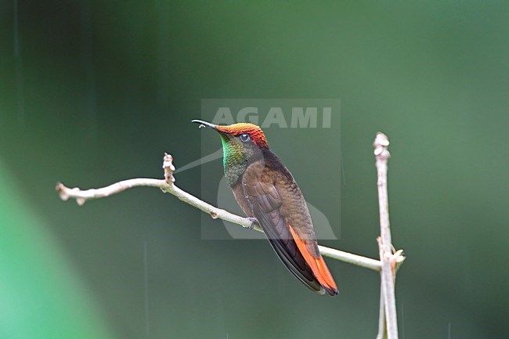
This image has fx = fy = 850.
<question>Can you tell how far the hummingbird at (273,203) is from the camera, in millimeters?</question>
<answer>~342 mm</answer>
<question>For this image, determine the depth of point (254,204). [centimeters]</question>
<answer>~34.2 cm</answer>
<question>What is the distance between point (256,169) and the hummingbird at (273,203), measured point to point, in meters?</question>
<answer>~0.015 m</answer>
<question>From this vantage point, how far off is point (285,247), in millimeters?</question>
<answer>~327 mm</answer>
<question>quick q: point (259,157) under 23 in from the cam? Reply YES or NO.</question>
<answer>YES</answer>
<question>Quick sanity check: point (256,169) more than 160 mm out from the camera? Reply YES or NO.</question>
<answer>YES</answer>
